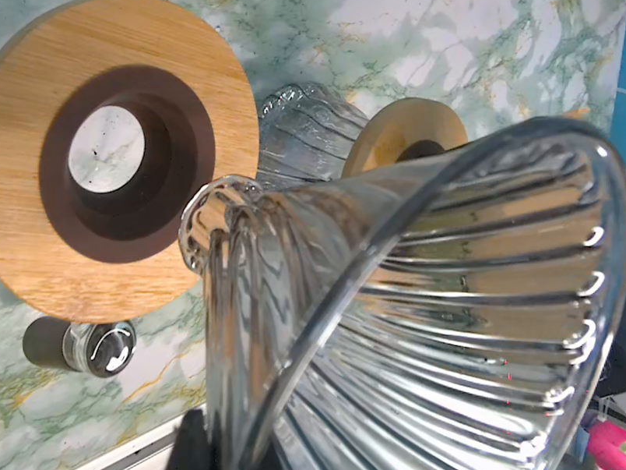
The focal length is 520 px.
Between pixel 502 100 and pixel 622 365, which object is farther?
pixel 502 100

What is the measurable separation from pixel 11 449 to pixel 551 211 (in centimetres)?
30.0

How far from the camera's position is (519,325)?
0.465 feet

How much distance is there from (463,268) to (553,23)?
0.528m

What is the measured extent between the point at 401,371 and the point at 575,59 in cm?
59.0

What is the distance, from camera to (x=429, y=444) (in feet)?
0.484

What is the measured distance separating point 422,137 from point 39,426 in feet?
0.859

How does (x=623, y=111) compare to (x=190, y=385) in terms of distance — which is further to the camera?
(x=623, y=111)

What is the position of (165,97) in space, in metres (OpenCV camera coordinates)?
(-0.047, -0.042, 0.159)

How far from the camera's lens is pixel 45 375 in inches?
11.49

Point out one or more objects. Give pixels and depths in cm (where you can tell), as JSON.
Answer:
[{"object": "wooden ring", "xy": [40, 82]}, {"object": "dripper", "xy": [451, 333], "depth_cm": 14.5}]

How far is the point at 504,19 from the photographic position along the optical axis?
0.509 m

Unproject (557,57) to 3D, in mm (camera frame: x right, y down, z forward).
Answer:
(257, -183, 596)

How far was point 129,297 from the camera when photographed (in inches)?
6.82

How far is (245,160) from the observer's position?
189mm

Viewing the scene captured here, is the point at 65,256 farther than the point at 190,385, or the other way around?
the point at 190,385

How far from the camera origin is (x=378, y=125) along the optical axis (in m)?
0.265

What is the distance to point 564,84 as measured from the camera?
0.626 meters
